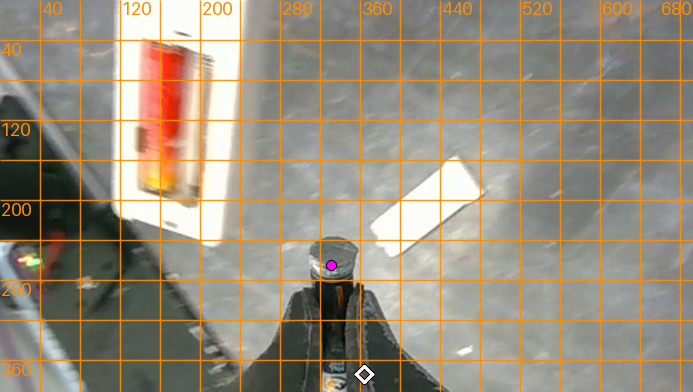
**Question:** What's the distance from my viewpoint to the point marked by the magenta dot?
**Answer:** Around 0.132 m.

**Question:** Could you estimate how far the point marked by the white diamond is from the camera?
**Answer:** 0.094 m from the camera.

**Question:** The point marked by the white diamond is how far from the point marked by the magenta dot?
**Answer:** It's about 0.040 m.

